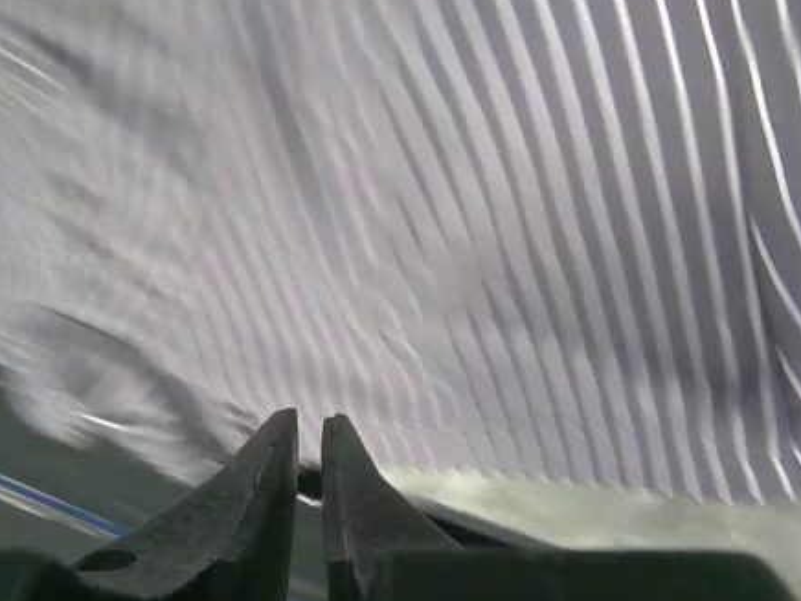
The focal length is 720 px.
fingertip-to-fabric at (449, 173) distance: 6.5cm.
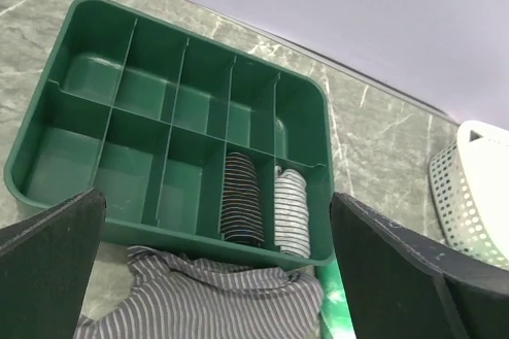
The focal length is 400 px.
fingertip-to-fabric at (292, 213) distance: 28.6cm.
